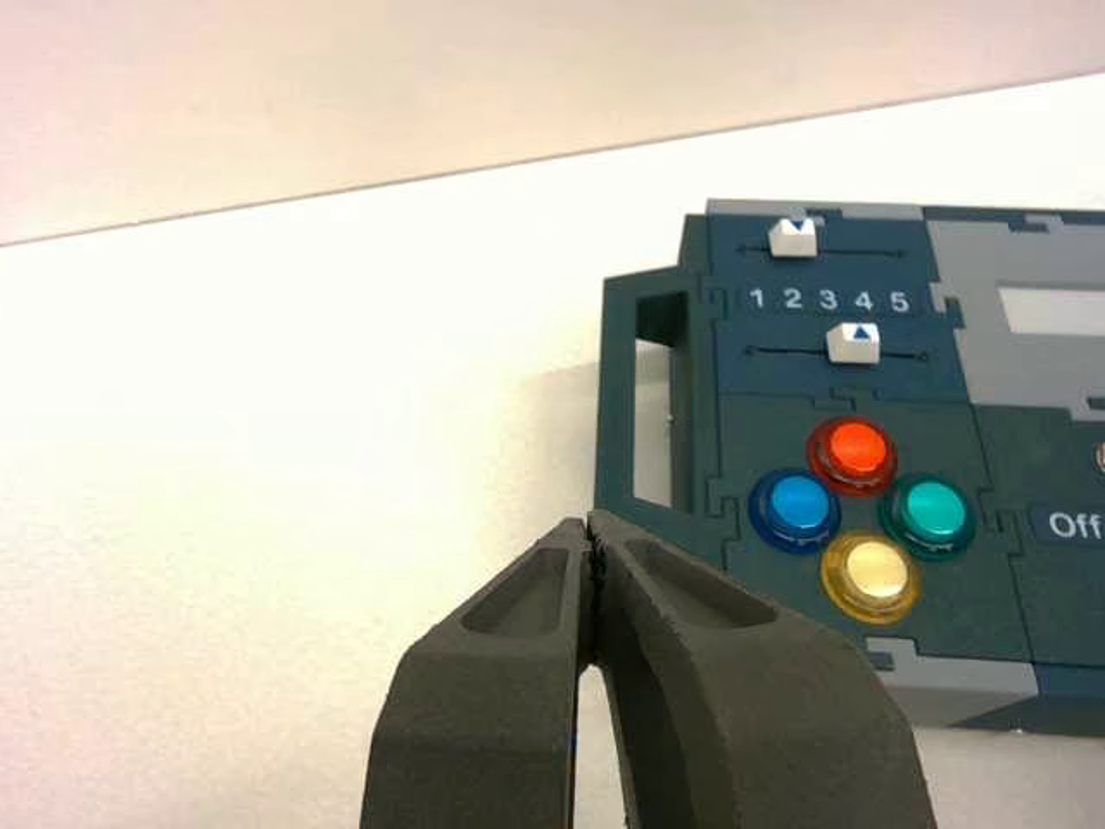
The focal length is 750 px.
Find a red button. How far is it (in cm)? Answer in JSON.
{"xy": [852, 449], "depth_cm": 27.5}
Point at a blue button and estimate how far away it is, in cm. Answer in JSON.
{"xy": [789, 505], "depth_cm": 26.5}
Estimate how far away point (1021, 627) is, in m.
0.249
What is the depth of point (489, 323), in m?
0.427
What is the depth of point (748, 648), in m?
0.083
